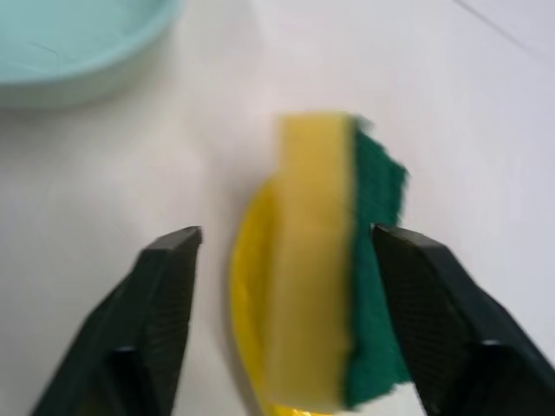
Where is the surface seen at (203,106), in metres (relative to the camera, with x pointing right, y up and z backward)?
(-0.036, 0.053, -0.177)

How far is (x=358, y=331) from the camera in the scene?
10.7 centimetres

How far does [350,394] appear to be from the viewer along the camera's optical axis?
10.6 centimetres

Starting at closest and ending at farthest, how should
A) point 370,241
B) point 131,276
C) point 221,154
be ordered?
1. point 131,276
2. point 370,241
3. point 221,154

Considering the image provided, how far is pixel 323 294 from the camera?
0.111 m

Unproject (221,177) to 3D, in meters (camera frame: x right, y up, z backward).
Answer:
(-0.025, 0.015, -0.168)

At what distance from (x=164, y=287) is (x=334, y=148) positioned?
0.266 feet

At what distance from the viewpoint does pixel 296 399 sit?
10.8 cm

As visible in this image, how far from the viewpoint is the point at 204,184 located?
0.166 meters

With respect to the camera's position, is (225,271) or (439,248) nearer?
(439,248)

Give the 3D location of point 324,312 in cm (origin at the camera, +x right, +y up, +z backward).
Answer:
(1.7, -3.4, -11.0)

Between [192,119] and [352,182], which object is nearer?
[352,182]

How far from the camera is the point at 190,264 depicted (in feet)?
0.285

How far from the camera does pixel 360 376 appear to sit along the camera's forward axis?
0.350 feet

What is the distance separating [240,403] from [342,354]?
0.059 m

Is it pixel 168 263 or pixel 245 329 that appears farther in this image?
pixel 245 329

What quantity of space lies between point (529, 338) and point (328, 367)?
0.061 metres

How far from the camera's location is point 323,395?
0.348 feet

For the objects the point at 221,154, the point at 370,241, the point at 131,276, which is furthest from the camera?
the point at 221,154

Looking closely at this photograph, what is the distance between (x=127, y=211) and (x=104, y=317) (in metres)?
0.101

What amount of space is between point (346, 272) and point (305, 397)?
0.041 m

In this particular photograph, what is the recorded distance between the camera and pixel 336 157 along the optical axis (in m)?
0.123
